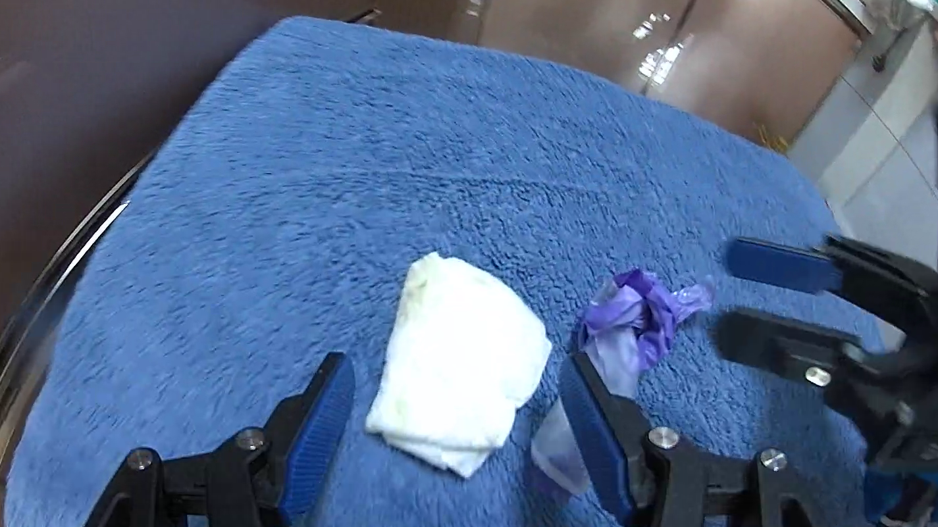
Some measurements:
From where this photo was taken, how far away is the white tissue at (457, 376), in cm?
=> 12.0 cm
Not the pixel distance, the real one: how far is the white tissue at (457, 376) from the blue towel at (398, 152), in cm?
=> 11.2 cm
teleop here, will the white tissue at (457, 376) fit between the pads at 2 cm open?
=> no
